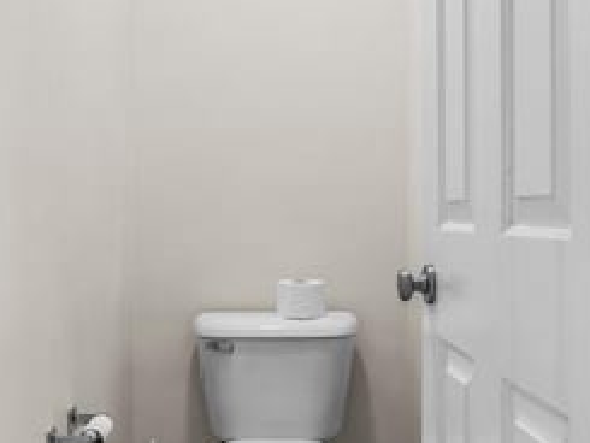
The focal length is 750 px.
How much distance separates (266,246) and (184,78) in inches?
22.1

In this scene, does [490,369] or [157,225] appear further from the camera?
[157,225]

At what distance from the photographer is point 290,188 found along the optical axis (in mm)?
2255

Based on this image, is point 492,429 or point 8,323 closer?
point 492,429

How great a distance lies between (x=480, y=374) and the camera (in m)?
0.99

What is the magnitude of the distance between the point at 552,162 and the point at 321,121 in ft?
4.98

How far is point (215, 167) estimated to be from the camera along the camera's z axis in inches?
88.6

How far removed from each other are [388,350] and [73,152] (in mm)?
1139

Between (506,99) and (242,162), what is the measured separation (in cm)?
142

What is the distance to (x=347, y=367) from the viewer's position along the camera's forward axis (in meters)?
2.13

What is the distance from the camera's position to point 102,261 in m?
1.88

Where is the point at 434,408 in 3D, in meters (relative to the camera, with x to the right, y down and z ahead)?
(0.23, 0.31, 1.22)

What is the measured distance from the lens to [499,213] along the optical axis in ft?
2.98

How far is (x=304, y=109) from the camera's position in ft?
7.39

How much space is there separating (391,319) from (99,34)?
116 cm

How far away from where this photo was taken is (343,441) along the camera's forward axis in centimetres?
228

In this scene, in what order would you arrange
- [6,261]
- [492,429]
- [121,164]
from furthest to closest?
[121,164]
[6,261]
[492,429]

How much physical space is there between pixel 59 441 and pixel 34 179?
0.48 metres

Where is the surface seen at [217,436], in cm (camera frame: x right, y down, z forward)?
(-22, 62, 216)

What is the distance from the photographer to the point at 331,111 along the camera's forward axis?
2.26 m

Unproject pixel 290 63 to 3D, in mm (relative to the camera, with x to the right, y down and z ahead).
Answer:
(-12, -476, 2252)

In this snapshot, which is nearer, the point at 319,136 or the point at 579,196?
the point at 579,196

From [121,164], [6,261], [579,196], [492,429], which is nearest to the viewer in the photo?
[579,196]
